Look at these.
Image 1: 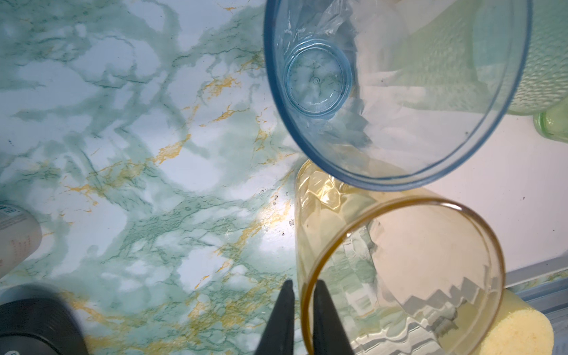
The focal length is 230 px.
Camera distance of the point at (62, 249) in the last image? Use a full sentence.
The depth of the point at (62, 249) in the last image is 0.221 metres.
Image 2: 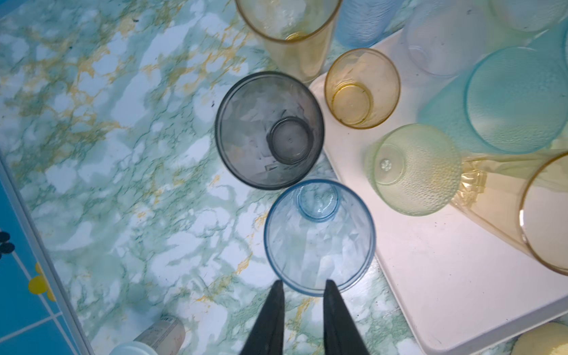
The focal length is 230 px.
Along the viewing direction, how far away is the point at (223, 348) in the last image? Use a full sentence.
From where the picture was taken, the point at (223, 348) in the last image is about 0.349 metres away.
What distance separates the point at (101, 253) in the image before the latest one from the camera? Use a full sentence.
Relative to the camera, the point at (101, 253) in the image before the latest one sits at a depth of 0.224 metres.
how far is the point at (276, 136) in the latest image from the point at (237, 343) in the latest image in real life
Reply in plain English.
Straight-line distance, the point at (237, 343) in the latest image to the point at (276, 136) in the latest image: 0.281 metres.
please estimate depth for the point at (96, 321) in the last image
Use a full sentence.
The picture puts the point at (96, 321) in the last image at a depth of 0.375 metres.
